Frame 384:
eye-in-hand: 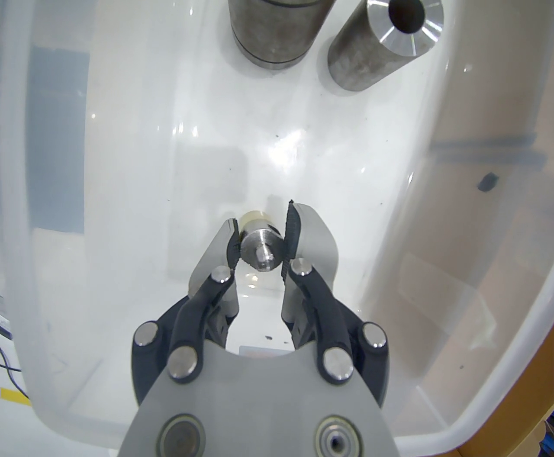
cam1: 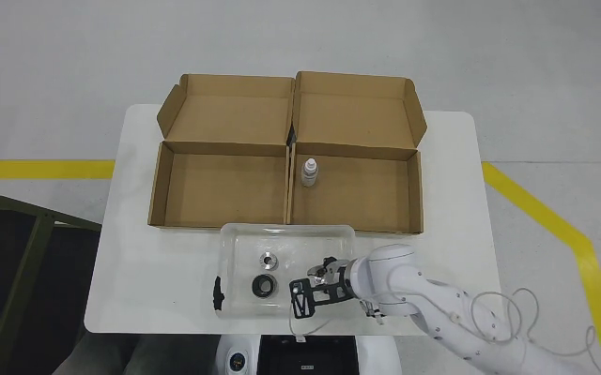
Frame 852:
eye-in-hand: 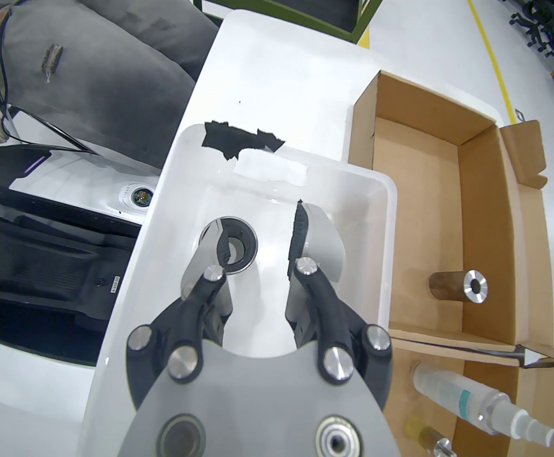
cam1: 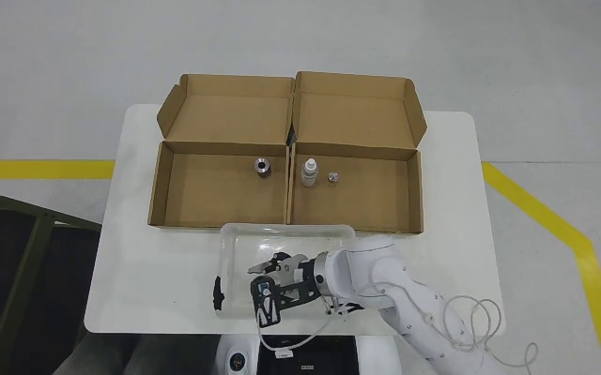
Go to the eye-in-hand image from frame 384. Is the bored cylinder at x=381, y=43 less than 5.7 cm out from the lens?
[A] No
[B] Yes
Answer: A
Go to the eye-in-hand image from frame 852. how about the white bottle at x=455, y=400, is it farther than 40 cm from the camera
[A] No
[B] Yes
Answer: A
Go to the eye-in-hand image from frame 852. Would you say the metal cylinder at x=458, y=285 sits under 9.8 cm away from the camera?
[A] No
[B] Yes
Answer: A
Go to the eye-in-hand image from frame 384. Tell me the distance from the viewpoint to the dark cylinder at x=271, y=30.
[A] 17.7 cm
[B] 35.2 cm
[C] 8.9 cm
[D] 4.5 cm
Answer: C
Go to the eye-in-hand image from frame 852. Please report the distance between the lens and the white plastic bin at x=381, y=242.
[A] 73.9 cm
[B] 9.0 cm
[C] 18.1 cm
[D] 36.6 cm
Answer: C
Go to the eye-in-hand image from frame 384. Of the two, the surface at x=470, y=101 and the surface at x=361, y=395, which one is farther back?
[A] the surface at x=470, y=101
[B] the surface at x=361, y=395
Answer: A
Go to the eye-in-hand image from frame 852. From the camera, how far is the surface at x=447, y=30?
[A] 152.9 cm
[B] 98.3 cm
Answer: A
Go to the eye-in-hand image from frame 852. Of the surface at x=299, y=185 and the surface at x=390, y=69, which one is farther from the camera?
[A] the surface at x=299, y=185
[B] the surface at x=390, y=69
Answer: B
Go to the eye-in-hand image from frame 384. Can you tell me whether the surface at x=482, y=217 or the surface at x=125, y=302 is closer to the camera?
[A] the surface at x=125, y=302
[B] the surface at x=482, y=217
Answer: B
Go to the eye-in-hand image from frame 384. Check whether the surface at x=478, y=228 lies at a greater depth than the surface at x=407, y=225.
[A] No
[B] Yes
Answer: A
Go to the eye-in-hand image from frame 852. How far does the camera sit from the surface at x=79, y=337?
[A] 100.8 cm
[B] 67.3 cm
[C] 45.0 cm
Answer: C
